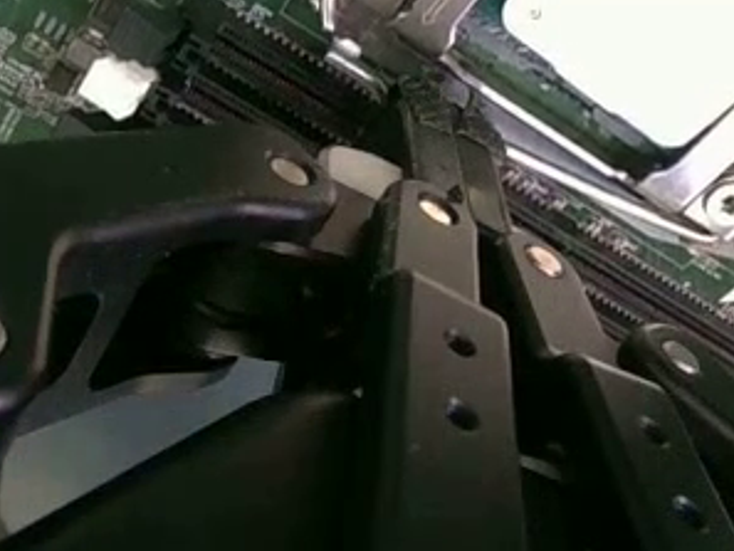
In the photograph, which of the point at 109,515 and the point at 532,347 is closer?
the point at 109,515

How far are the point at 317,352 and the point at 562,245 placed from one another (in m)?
0.07

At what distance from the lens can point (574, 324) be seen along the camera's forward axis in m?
0.11

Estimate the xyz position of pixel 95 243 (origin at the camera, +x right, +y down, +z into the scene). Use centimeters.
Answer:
(-2.4, -0.3, 8.7)

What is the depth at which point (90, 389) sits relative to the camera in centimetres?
9.9

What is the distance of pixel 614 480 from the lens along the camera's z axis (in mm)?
86

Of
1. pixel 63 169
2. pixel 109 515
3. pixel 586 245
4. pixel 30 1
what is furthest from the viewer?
pixel 586 245

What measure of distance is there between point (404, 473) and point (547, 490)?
2.3cm

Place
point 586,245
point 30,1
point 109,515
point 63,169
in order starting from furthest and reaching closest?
point 586,245, point 30,1, point 63,169, point 109,515

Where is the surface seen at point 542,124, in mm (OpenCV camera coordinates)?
(28, -24, 154)

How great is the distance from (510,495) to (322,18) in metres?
0.09

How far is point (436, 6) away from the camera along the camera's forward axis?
0.463 feet

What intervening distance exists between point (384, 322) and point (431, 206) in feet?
0.10

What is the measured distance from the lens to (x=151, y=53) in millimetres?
137

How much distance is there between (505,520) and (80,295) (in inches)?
1.72

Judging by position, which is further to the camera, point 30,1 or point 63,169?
point 30,1

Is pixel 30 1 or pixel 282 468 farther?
pixel 30 1

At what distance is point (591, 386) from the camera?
3.83 inches

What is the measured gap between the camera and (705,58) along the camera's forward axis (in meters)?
0.14

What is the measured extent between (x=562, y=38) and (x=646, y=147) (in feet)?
0.09

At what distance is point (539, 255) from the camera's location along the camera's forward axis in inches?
5.04

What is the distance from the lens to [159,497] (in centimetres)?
7.1

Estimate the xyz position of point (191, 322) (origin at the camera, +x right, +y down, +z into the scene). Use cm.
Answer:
(-1.9, 0.5, 10.8)
